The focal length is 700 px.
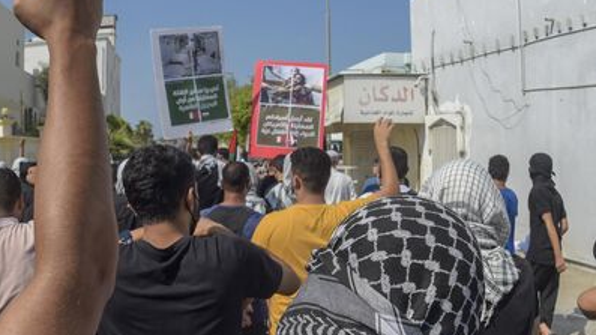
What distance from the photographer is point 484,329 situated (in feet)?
7.30

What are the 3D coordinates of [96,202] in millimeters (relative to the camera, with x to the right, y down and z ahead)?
(-292, 50, 1005)

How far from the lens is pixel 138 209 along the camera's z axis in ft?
9.48

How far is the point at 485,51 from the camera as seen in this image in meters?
13.2

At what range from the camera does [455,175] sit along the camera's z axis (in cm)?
321

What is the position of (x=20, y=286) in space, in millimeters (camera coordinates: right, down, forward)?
(-1329, 568, 3271)

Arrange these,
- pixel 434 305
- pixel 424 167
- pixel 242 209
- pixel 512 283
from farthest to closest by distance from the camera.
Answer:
1. pixel 424 167
2. pixel 242 209
3. pixel 512 283
4. pixel 434 305

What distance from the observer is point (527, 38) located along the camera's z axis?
11922mm

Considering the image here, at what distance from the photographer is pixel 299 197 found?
3910mm

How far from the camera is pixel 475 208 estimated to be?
10.1 ft

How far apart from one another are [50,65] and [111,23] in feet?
197

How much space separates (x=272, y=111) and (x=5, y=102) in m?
25.1

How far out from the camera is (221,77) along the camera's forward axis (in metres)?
7.63

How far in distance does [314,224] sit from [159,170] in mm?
967

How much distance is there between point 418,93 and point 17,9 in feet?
50.3

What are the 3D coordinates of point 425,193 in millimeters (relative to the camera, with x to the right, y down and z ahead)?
(606, 123, 3425)

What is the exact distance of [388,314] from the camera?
4.08 ft

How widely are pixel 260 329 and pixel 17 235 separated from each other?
1.29 m

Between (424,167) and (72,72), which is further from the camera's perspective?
(424,167)

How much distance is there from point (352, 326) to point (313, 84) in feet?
23.8

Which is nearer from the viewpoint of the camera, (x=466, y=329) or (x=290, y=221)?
(x=466, y=329)

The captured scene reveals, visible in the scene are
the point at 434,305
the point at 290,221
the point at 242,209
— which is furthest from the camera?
the point at 242,209
